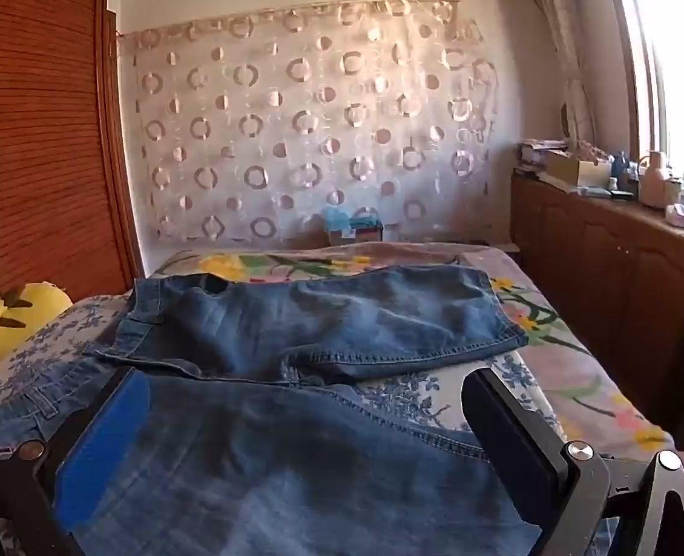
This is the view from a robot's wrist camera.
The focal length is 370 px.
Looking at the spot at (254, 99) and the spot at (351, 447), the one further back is the spot at (254, 99).
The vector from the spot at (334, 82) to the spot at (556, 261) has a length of 1.53 m.
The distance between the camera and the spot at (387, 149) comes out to 2.07 m.
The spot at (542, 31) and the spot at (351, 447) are 2.59 m apart.
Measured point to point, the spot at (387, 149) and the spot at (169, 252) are 1.49 m apart.
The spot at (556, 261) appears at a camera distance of 1.70 m.
